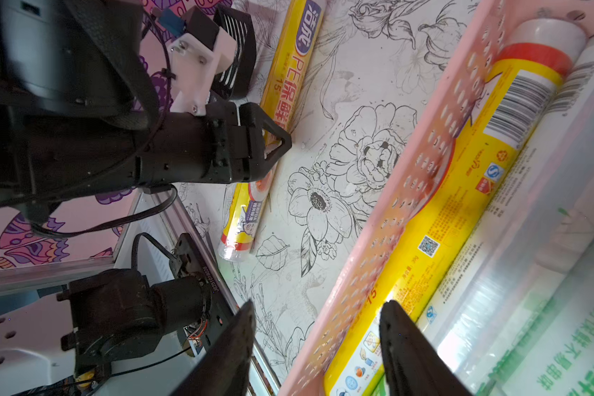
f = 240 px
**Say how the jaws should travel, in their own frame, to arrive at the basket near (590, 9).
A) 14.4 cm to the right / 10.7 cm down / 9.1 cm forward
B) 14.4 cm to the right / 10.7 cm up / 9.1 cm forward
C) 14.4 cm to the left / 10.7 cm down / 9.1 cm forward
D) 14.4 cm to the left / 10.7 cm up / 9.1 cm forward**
B

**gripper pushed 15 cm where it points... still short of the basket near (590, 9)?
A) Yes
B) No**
B

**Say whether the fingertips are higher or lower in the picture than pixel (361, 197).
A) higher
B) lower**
B

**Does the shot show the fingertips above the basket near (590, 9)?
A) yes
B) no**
B

